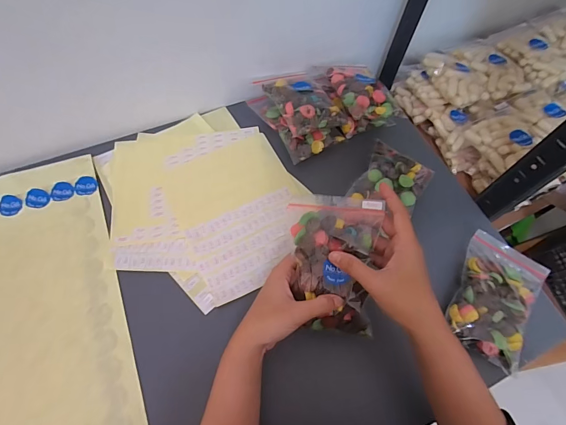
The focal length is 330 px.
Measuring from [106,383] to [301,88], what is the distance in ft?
1.386

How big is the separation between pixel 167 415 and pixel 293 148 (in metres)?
0.353

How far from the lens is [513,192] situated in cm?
42.8

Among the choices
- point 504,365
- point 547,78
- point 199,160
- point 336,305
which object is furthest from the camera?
point 547,78

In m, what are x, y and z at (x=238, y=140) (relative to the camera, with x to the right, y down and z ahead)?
(-0.067, -0.108, 0.499)

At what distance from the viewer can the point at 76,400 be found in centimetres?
34.4

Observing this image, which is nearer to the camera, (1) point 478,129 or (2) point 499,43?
(1) point 478,129

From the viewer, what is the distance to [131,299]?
393 millimetres

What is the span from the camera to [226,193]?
464 mm

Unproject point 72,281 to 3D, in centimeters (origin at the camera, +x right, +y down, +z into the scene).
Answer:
(-25.2, 8.2, 39.9)

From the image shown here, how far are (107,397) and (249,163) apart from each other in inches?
12.91

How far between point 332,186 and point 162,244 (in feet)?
0.786

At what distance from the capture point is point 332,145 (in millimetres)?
484

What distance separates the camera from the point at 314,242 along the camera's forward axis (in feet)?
1.089

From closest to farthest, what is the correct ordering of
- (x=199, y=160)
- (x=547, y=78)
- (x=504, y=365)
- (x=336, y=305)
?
1. (x=336, y=305)
2. (x=504, y=365)
3. (x=199, y=160)
4. (x=547, y=78)

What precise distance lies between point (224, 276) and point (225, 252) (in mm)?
31

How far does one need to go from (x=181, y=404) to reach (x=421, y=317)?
0.266 m

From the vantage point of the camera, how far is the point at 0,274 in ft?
1.314

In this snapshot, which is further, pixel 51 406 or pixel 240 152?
pixel 240 152

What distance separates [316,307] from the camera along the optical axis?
0.311 metres

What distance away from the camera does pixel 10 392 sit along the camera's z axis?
0.345m

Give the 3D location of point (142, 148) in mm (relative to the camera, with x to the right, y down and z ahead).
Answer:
(-203, -93, 482)
